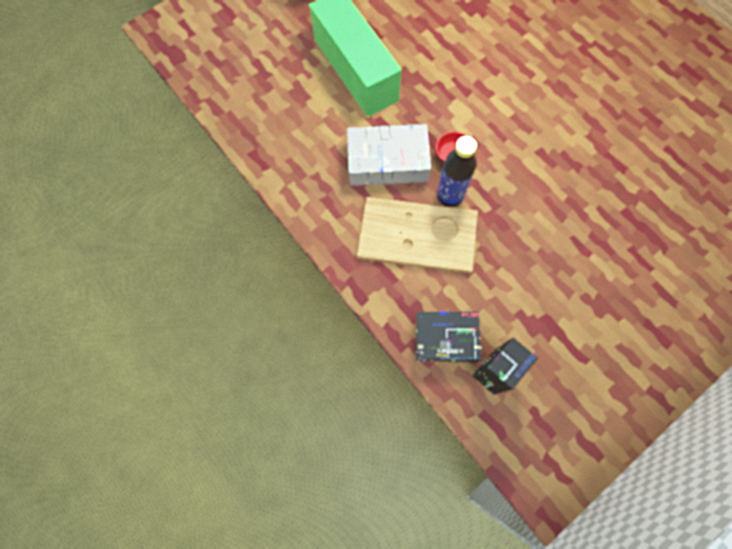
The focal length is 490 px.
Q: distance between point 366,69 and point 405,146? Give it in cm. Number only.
16.4
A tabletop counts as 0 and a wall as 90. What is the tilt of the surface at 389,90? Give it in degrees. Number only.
90
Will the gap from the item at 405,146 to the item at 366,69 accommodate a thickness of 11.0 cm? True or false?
false
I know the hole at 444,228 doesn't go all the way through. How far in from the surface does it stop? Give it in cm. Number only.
0.9
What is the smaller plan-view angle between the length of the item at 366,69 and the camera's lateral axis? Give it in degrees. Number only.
60
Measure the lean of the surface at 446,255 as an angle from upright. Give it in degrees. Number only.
90
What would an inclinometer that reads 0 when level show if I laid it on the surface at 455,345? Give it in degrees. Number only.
0
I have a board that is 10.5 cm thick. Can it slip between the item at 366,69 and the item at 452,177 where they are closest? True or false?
true
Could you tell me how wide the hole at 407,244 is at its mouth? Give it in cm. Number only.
2.1
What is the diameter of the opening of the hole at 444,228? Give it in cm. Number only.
5.1
